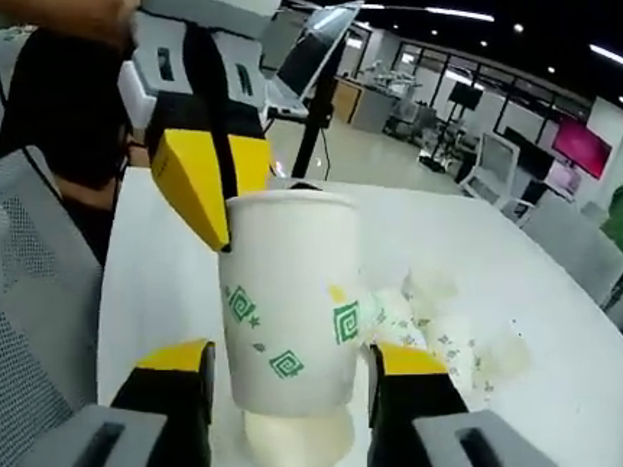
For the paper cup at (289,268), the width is 0.05 m.
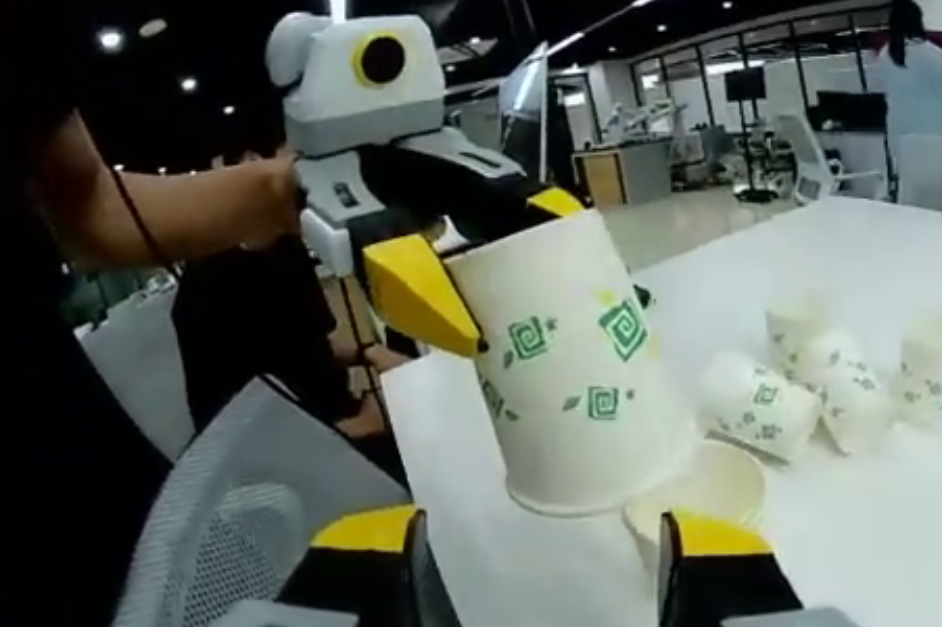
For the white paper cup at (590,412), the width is 0.06 m.
